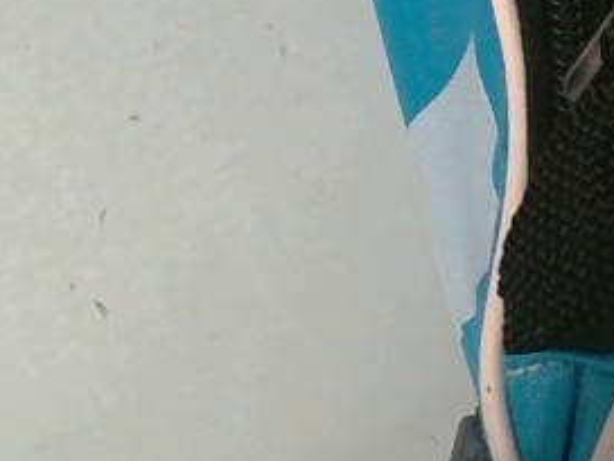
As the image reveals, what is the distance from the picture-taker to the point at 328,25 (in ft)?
0.915

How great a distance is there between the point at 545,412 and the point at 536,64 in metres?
0.036

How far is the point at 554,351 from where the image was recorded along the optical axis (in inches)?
3.68

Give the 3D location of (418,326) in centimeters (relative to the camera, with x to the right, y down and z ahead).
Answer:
(3.2, 2.8, 28.5)

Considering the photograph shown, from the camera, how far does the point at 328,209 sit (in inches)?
11.13

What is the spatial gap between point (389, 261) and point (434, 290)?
16 mm

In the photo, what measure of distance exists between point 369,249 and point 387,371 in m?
0.036

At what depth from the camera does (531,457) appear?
9.5 centimetres

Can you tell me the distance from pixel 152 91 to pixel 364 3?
0.200 feet

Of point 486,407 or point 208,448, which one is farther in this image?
point 208,448

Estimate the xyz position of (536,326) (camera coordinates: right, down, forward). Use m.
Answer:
(0.022, 0.009, 0.093)

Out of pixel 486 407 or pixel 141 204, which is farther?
pixel 141 204

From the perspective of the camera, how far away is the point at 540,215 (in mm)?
92

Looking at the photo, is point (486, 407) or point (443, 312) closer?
point (486, 407)

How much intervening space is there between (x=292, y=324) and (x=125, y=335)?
0.146 ft

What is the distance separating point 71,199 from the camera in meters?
0.285

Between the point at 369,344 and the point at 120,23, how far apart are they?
107mm

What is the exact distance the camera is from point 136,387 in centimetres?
28.9

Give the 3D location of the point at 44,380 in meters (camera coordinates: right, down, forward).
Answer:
(-0.069, 0.042, 0.289)

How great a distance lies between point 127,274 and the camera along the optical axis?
0.286 meters

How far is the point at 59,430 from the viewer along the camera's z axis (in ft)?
0.952
